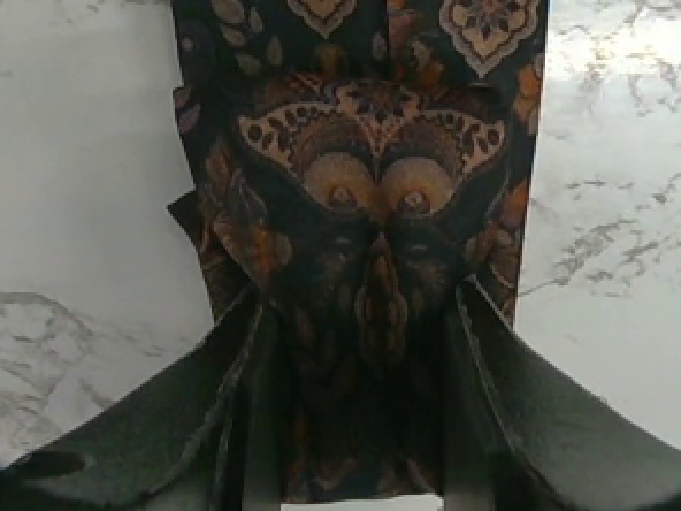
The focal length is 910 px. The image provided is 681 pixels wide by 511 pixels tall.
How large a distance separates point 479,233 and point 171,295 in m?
0.062

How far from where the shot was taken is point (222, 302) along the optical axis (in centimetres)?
14.3

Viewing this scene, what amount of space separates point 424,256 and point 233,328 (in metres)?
0.028

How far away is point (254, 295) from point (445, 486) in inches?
1.46

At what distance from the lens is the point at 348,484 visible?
0.455ft

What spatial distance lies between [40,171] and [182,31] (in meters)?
0.038

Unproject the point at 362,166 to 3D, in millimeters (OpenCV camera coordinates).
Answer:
(3, -12, 124)

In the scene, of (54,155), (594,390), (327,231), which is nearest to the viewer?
(327,231)

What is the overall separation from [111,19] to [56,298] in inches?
2.04

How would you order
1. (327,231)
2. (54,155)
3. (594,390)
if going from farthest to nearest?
(594,390)
(54,155)
(327,231)

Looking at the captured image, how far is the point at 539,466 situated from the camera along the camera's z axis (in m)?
0.073

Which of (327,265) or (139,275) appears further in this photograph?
(139,275)

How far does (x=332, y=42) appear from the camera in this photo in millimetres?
135

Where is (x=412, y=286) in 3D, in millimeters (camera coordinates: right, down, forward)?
(10, 4, 126)

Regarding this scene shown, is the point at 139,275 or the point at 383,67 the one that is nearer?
the point at 383,67

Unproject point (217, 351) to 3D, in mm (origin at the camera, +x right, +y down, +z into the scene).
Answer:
(-14, 11, 108)

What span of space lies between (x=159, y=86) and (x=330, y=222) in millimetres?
42

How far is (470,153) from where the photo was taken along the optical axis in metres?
0.123

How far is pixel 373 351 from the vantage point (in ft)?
0.430

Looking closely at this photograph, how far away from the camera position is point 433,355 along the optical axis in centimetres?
13.1

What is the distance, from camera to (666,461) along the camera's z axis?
0.246 ft

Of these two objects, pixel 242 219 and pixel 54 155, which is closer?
pixel 242 219

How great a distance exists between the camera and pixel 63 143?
0.151 m
